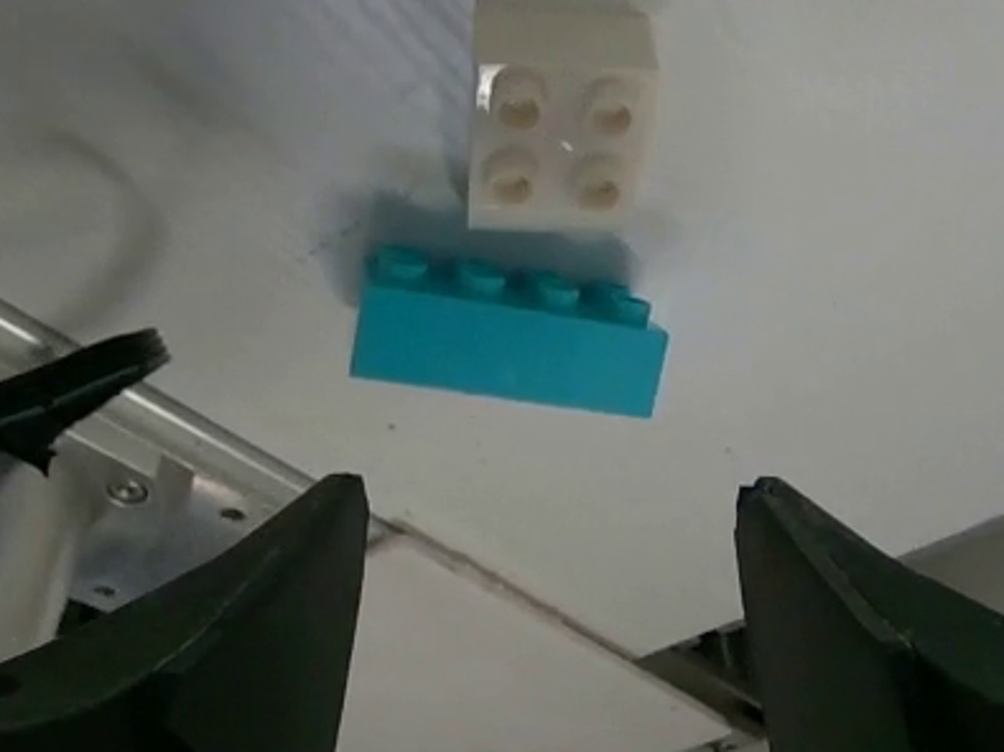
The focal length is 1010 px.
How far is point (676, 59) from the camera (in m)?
0.189
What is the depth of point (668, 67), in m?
0.191
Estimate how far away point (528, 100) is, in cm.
17.1
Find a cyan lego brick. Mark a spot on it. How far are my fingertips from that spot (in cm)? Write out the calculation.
Where the fingertips would meet: at (547, 492), depth ≈ 14.9 cm
Cyan lego brick: at (449, 322), depth ≈ 19.8 cm
Forward = object depth - fingertip depth = 19.8 - 14.9 = 4.9 cm
Right of the fingertips ≈ -2.0 cm
Down from the fingertips ≈ -2.6 cm
Straight-line distance = sqrt(forward^2 + right^2 + down^2) = sqrt(4.9^2 + (-2.0)^2 + (-2.6)^2) = 5.9 cm
